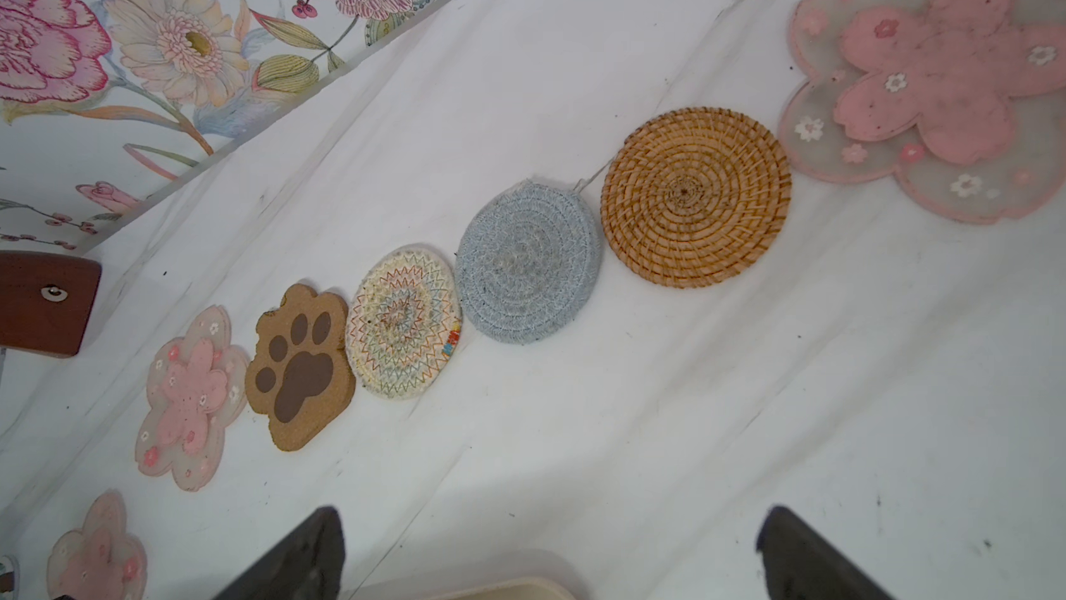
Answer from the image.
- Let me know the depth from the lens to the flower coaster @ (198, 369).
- 40.5 cm from the camera.
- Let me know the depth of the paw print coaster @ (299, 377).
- 34.6 cm from the camera.
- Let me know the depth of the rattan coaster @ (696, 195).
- 25.2 cm from the camera.
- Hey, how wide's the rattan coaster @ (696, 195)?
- Around 10.6 cm, I'd say.
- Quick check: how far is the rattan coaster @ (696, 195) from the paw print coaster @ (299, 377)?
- About 32.7 cm.
